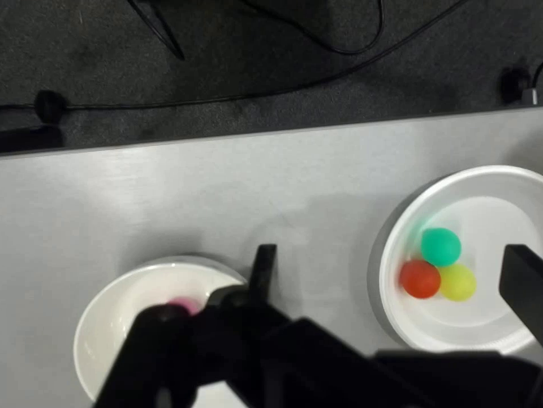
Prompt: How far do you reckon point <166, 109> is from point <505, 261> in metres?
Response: 1.05

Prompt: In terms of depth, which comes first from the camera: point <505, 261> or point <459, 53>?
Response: point <505, 261>

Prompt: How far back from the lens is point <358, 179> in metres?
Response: 0.42

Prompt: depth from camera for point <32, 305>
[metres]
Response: 0.44

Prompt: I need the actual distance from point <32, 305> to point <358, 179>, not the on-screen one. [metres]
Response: 0.36

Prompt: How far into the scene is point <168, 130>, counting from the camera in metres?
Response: 1.11

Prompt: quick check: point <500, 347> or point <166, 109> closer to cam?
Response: point <500, 347>

